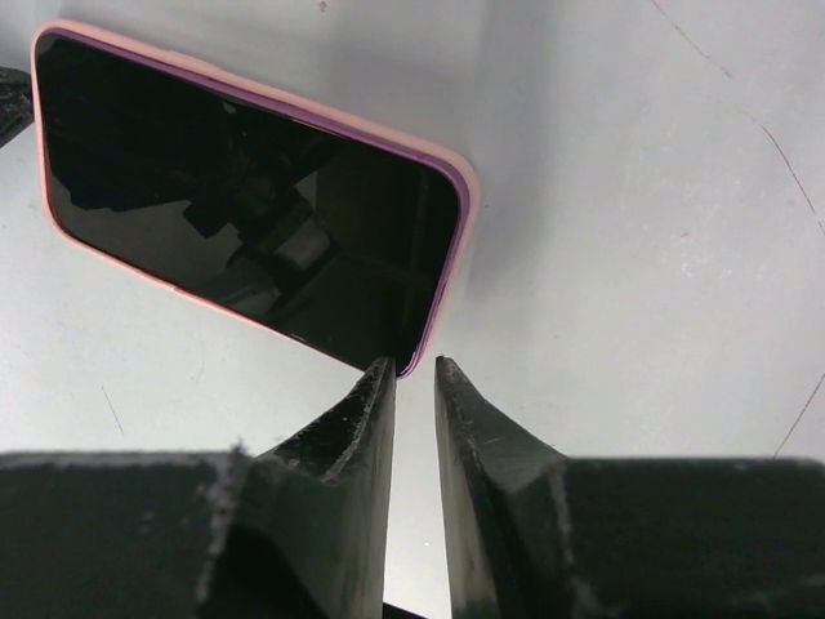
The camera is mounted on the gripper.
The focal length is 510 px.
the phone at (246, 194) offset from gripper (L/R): 2.1in to the left
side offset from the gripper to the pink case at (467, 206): 0.7in to the right
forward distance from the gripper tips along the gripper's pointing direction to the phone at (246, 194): 2.0in
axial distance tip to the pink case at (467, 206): 1.5in
